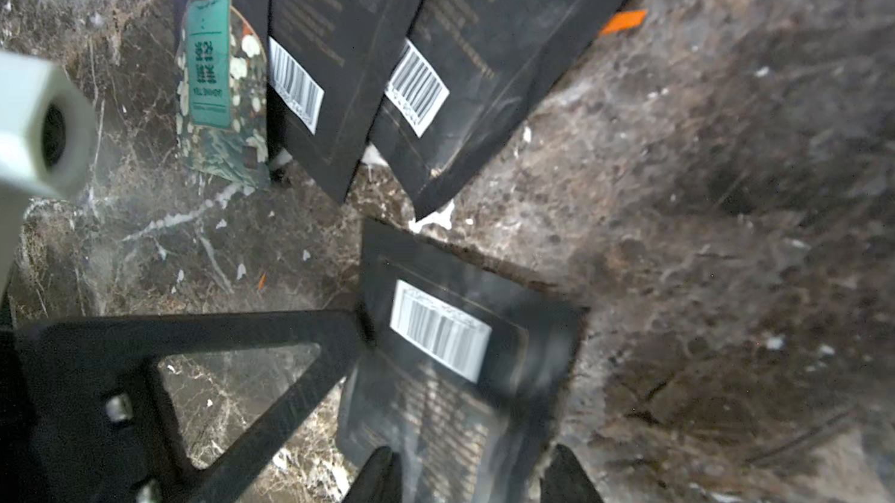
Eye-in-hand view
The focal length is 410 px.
Straight-line range from the fingertips to the barcode label at (433, 326): 4.2 centimetres.
